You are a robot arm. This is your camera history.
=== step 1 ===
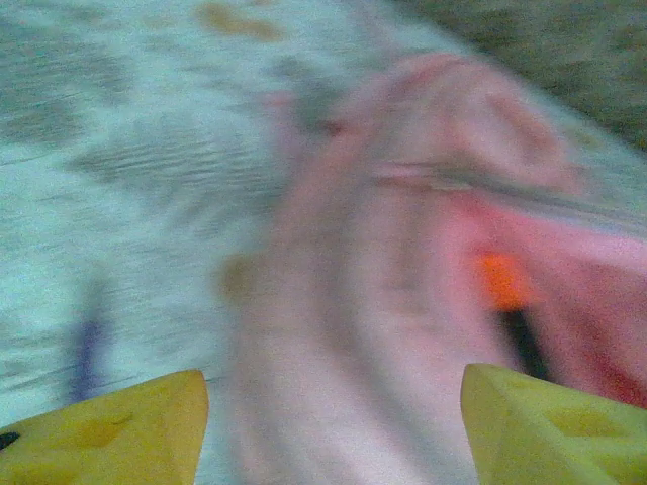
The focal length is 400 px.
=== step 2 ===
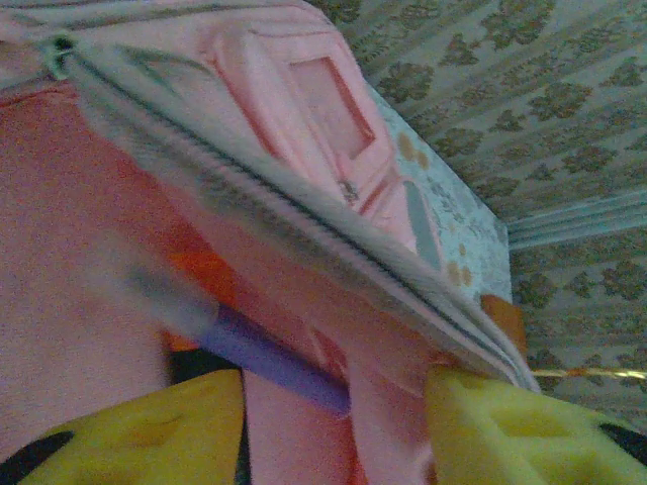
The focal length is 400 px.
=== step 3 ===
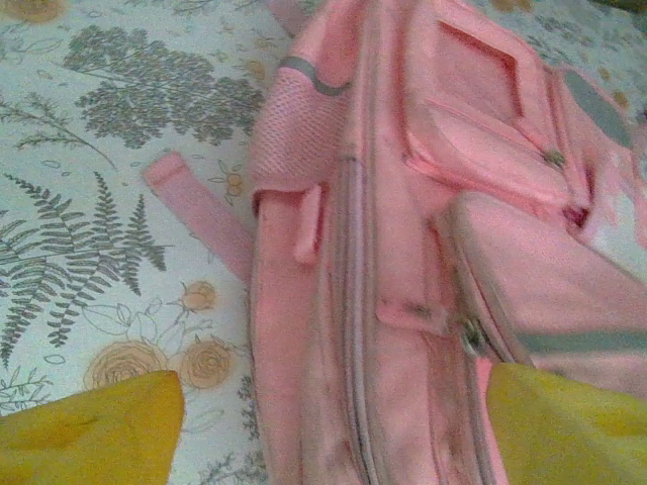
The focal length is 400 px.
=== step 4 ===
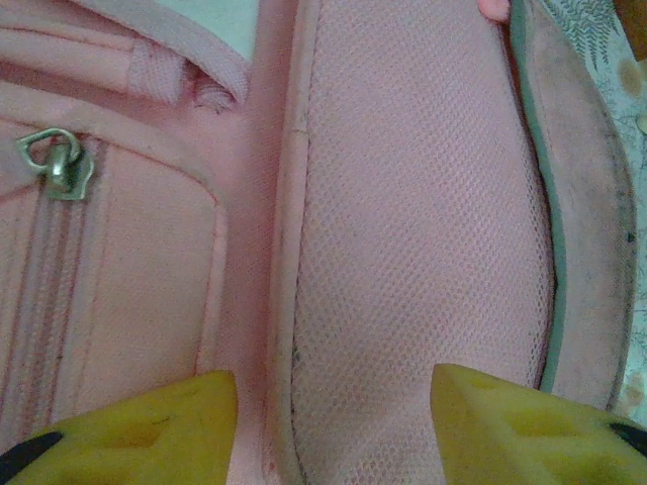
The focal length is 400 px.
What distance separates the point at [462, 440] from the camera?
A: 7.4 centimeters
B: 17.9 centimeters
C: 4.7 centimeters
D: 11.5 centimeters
A
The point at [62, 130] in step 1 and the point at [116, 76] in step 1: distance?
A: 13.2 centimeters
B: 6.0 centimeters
B
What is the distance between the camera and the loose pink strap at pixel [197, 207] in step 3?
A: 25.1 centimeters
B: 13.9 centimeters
A
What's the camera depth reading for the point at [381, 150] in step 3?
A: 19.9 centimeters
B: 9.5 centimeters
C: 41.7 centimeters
A
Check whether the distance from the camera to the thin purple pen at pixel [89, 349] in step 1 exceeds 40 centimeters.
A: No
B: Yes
A
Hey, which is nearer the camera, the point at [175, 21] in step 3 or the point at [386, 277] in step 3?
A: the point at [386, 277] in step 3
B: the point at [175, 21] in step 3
A
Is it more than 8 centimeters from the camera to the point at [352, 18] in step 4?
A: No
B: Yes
B
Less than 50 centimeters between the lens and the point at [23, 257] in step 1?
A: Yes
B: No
A
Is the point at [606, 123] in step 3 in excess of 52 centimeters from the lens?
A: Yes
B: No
B
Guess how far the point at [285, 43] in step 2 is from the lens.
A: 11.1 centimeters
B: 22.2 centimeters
B
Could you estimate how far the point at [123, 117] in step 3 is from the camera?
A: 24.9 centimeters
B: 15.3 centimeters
A
